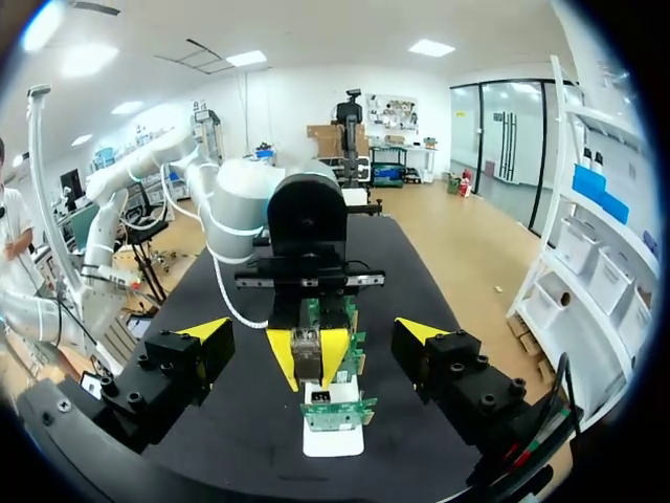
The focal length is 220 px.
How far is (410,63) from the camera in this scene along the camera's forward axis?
10.074ft

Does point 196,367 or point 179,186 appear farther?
point 179,186

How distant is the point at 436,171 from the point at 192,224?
4841mm

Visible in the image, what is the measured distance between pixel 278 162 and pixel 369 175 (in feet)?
5.609

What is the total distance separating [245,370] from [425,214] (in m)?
2.897

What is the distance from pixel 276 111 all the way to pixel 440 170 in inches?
142.45

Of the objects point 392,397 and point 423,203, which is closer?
point 392,397

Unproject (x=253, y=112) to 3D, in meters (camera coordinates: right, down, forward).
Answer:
(-1.277, -2.493, 3.526)

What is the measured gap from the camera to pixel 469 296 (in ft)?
4.516

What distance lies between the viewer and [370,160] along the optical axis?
3.759 meters

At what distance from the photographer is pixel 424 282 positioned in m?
0.487

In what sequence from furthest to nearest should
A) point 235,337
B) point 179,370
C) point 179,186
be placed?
point 179,186
point 235,337
point 179,370

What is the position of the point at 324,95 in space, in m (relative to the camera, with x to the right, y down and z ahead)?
(0.051, -2.761, 3.458)

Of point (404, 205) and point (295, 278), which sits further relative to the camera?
point (404, 205)

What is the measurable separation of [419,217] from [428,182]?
2012 millimetres

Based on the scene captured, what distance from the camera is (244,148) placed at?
12.614ft

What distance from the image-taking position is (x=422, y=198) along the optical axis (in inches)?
127.10

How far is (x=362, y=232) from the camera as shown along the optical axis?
72.8 cm

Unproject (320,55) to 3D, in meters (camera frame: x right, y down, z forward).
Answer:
(-0.007, -3.553, 3.026)

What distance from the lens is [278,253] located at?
0.665 feet

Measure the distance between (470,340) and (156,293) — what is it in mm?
2002

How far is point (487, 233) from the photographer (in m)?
2.175

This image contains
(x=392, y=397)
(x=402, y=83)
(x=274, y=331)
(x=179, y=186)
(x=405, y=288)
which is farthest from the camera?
(x=179, y=186)
